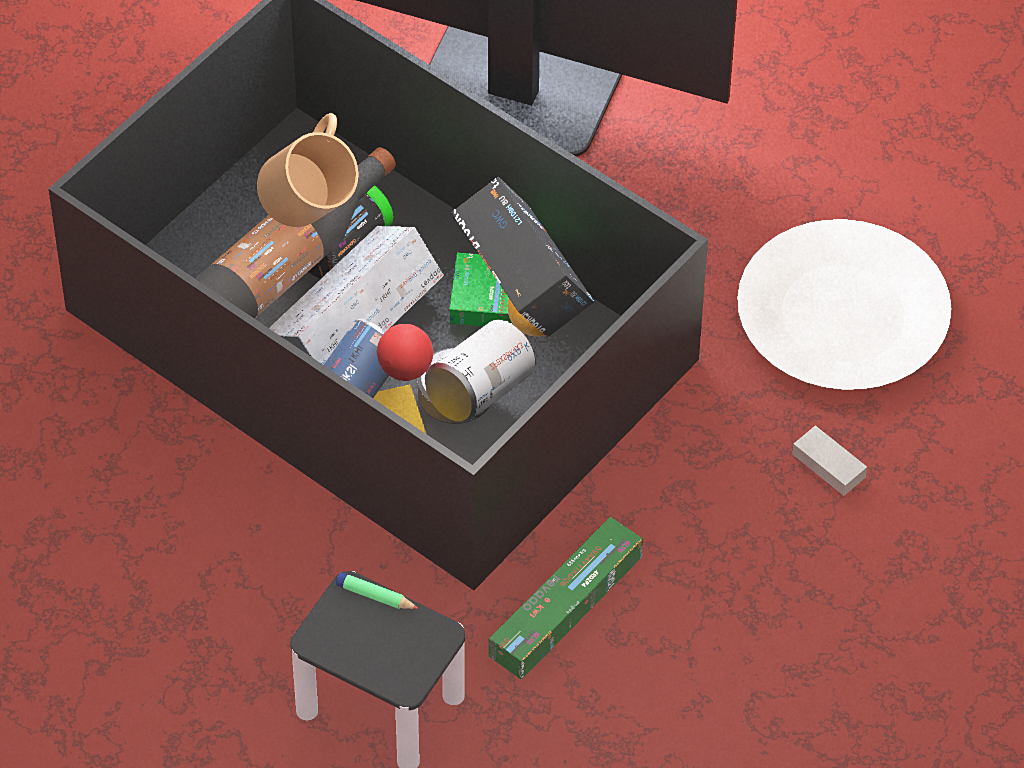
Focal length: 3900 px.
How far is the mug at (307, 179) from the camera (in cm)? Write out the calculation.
Physical size ≈ 11.4 cm
Edges: (267, 211), (348, 148)
Size in pixels = √((348 - 267)² + (211 - 148)²) = 103 px
Distance = focal length · physical size / size in pixels = 3900 · 11.4 / 103 = 431.7 cm
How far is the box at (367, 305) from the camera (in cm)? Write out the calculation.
Physical size ≈ 9.5 cm
Edges: (332, 268), (388, 327)
Size in pixels = √((388 - 332)² + (327 - 268)²) = 81 px
Distance = focal length · physical size / size in pixels = 3900 · 9.5 / 81 = 457.4 cm
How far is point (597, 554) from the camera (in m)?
4.20
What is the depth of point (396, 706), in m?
3.98
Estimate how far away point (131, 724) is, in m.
4.11
